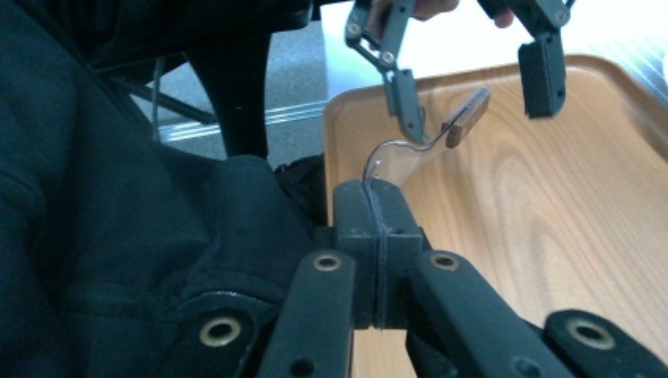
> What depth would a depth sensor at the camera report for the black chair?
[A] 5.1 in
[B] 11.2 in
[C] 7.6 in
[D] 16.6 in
[D]
